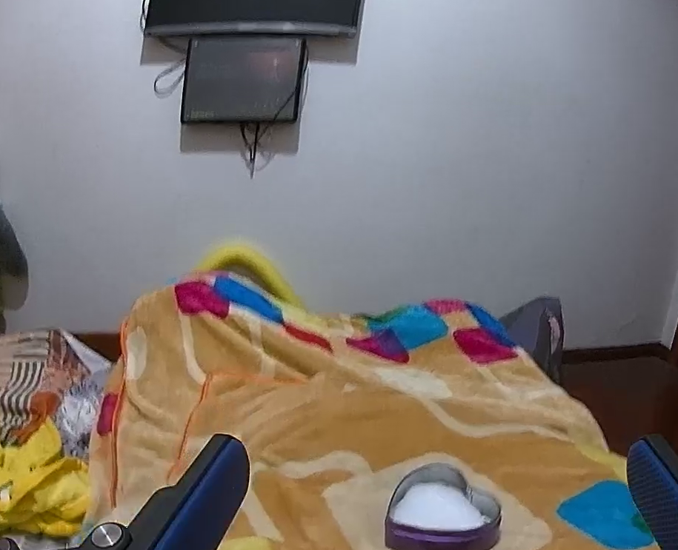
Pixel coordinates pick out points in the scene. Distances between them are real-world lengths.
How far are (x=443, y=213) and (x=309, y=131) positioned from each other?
0.576 meters

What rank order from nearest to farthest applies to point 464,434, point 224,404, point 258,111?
point 464,434
point 224,404
point 258,111

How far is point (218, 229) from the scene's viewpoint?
1.580 metres

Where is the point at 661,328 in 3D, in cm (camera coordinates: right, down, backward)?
(167.4, 26.1, -194.7)

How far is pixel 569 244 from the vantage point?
1740mm

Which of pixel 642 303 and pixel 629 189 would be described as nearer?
pixel 629 189

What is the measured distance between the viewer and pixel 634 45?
1.505m

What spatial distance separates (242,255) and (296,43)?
73.4 centimetres

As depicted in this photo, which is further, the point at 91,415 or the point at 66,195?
the point at 66,195

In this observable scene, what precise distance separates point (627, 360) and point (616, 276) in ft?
1.597

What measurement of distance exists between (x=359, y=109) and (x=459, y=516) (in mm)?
1405

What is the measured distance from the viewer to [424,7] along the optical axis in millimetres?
1424

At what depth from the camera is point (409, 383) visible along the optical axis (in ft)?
2.534

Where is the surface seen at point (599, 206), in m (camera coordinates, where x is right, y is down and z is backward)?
(1.097, -0.314, -1.708)

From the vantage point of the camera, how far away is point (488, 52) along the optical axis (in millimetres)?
1489

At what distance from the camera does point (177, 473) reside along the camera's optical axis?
1.685 ft

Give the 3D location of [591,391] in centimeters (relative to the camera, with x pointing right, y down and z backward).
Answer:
(106.3, 49.7, -168.0)

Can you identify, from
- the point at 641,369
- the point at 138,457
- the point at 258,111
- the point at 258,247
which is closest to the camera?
the point at 138,457

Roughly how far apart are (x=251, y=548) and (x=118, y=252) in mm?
1491

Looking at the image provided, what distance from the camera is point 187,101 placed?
53.99 inches

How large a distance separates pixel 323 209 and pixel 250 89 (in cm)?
49.5

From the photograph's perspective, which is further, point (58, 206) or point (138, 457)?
point (58, 206)

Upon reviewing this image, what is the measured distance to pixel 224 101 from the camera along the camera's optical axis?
4.551 feet
